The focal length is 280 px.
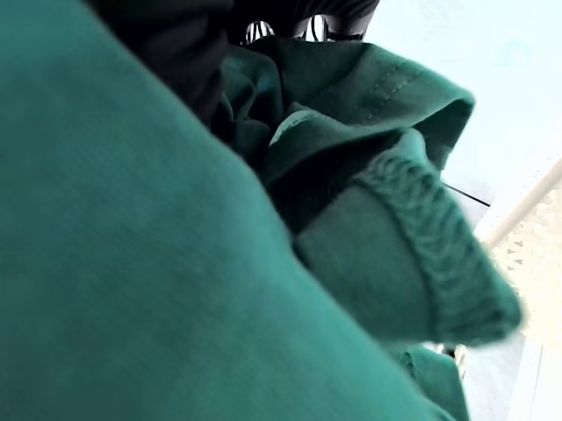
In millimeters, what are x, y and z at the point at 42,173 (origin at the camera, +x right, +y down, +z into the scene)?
(-48, -11, 60)

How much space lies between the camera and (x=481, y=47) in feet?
1.80

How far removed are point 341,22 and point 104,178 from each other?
16.1 cm

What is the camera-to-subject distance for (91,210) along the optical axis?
0.06m

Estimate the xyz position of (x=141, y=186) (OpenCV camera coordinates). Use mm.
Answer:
(-30, -9, 66)

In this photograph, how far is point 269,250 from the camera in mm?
47

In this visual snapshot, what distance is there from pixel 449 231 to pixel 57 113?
0.08m

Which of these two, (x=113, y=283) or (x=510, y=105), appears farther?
(x=510, y=105)

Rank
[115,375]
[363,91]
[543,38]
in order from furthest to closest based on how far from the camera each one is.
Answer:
[543,38] > [363,91] > [115,375]

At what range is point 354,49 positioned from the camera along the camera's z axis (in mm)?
100

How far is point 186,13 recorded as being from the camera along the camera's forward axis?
0.05 metres

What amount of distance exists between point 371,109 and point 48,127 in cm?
8.7

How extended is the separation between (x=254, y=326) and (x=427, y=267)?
0.04m

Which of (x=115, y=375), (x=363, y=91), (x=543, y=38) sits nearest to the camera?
(x=115, y=375)

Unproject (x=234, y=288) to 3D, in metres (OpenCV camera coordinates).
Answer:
(-0.008, 0.015, 0.065)

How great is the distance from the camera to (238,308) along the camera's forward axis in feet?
0.21

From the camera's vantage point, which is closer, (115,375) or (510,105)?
(115,375)

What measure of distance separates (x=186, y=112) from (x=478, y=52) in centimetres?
73.8

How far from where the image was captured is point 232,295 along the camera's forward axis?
0.06 m

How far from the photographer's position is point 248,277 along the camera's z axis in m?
0.07

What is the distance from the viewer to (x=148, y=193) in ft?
0.22

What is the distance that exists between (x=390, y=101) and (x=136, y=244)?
83 millimetres

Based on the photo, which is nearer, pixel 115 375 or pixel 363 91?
pixel 115 375
